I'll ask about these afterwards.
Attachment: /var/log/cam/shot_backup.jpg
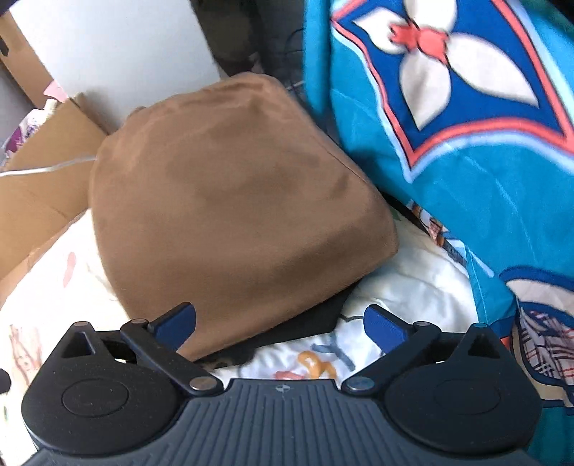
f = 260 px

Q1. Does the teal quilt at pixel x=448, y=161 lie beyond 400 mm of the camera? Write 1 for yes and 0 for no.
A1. 0

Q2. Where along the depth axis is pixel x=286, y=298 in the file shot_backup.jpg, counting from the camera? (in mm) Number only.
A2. 230

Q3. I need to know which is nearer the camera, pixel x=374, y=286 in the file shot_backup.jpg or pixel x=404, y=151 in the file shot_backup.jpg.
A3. pixel x=404, y=151 in the file shot_backup.jpg

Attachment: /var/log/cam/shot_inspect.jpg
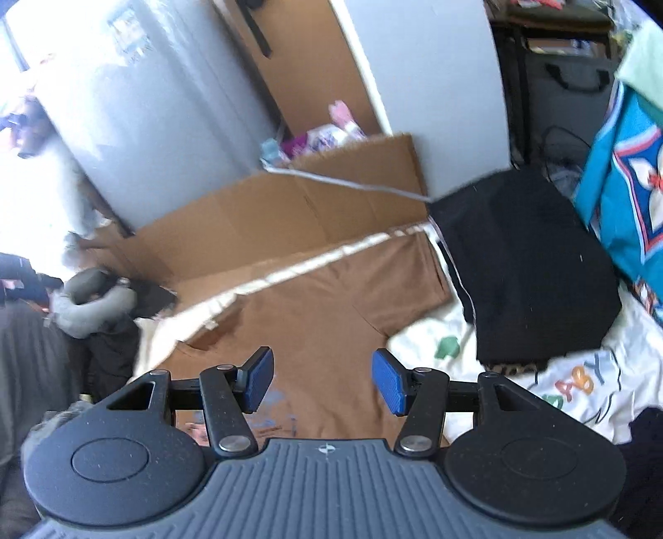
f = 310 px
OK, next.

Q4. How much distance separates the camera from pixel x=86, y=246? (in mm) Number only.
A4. 753

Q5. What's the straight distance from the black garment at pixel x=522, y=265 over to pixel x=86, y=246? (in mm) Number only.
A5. 1099

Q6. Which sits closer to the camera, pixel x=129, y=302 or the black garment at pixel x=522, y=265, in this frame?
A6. black garment at pixel x=522, y=265

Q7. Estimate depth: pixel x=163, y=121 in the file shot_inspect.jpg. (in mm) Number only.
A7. 557

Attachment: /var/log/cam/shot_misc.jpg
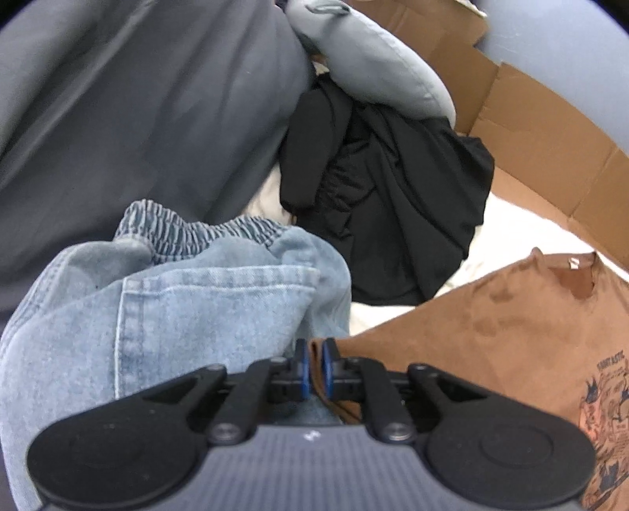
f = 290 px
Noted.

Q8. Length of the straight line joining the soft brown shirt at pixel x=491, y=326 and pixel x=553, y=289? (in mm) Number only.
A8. 156

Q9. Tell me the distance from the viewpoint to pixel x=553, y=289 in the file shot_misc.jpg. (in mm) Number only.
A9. 301

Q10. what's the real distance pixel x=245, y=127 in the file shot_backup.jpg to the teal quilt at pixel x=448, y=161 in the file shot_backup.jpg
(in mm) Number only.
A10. 208

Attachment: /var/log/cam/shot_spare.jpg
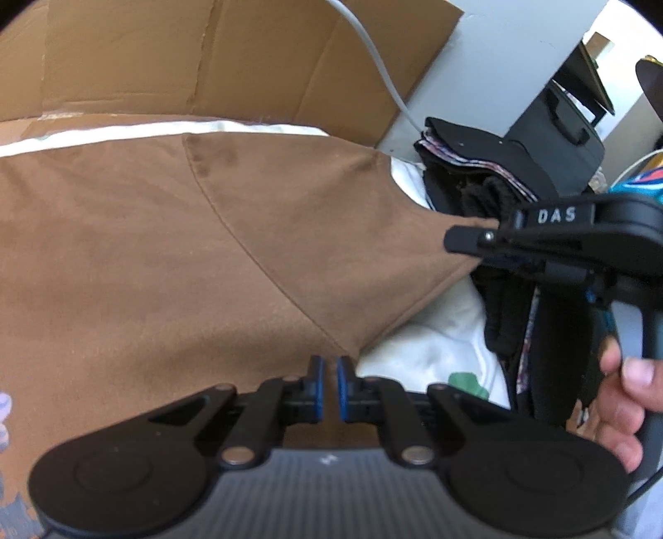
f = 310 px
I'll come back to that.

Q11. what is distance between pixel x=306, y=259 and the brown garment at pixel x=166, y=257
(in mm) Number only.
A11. 85

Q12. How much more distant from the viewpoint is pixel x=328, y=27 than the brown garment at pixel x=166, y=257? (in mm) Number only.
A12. 51

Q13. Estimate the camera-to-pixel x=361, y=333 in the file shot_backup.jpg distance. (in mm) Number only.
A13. 249

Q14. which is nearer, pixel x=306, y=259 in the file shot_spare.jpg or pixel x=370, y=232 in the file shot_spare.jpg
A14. pixel x=306, y=259 in the file shot_spare.jpg

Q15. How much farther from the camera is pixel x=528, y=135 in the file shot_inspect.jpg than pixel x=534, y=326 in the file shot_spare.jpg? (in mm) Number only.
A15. 409

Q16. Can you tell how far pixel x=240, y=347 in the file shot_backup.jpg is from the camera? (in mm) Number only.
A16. 250

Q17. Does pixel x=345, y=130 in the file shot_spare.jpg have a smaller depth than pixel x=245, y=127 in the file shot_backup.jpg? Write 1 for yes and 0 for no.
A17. 0

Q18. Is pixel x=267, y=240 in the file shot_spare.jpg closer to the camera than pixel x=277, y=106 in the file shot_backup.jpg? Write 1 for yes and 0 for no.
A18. 1

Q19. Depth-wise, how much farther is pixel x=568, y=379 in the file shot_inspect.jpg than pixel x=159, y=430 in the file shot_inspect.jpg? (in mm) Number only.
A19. 261

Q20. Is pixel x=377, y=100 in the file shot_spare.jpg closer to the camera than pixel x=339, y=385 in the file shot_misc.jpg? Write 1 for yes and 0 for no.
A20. 0

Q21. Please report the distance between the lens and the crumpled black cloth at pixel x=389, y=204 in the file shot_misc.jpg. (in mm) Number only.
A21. 279

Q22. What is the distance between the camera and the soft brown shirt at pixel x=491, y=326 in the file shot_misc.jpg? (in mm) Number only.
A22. 260

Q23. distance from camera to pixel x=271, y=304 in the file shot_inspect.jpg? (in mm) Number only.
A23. 632

